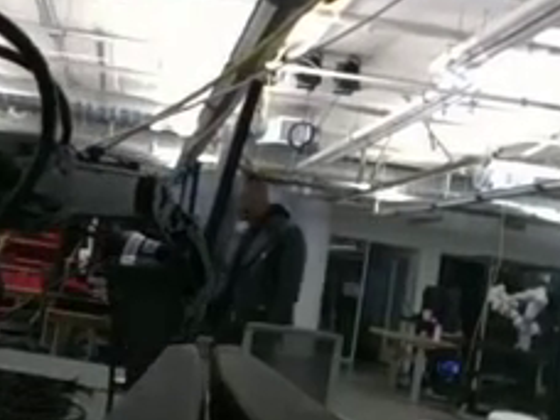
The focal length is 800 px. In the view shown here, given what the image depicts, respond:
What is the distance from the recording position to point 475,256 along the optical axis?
5.63 m

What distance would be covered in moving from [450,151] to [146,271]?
5.10 meters

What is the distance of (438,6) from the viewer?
4.67 m

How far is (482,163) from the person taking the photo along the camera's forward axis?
5631 millimetres

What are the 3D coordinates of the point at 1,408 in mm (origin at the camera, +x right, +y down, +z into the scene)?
(-392, 280, 1062)

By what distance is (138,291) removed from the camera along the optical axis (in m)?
0.67

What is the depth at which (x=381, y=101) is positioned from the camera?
561.8cm

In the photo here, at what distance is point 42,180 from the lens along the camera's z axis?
42.1cm

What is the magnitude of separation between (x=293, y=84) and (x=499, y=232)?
170.3cm

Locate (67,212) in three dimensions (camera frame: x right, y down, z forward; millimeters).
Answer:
(-130, 1, 472)

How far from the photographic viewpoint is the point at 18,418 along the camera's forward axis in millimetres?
1046

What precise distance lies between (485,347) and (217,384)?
18.450 feet

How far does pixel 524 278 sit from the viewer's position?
18.438ft

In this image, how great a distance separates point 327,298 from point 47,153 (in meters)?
5.18

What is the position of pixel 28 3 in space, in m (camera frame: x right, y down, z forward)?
(-1.609, -1.320, 4.924)

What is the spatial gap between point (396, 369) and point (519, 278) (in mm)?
1012

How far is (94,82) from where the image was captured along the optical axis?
543.3 cm
